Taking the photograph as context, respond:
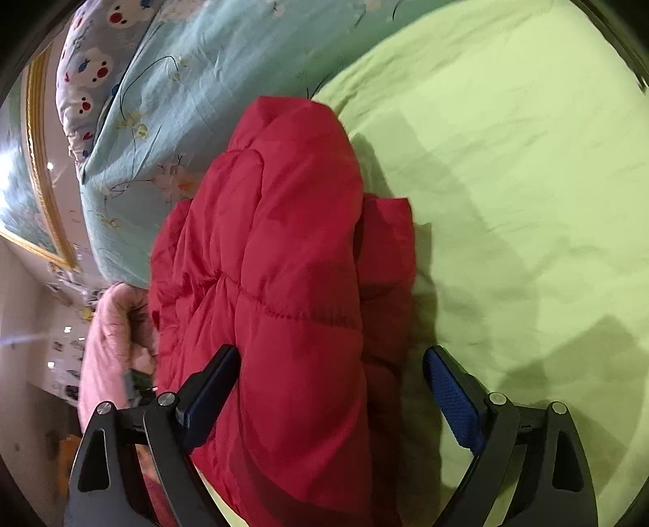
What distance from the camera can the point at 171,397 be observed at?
68 mm

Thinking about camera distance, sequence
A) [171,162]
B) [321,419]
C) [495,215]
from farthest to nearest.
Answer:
[171,162], [495,215], [321,419]

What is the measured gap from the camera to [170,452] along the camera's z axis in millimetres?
46

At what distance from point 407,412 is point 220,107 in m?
0.321

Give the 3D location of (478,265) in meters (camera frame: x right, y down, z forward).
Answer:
(0.068, -0.005, 0.100)

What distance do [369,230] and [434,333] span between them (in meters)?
0.058

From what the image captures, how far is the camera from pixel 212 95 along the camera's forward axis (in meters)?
0.197

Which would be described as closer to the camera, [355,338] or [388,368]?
[355,338]

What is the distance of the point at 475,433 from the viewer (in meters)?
0.058

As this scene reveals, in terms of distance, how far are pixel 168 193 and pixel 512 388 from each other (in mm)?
456

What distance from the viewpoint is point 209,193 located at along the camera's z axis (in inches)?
6.43

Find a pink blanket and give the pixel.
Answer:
(110, 345)

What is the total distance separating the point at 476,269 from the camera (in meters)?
0.100

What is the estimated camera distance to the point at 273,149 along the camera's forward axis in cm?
12.3

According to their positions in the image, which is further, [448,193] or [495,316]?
[448,193]

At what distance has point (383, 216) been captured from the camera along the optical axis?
0.377 feet

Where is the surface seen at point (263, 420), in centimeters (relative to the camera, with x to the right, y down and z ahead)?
(-2.2, 4.9, 7.3)

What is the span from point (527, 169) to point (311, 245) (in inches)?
4.25
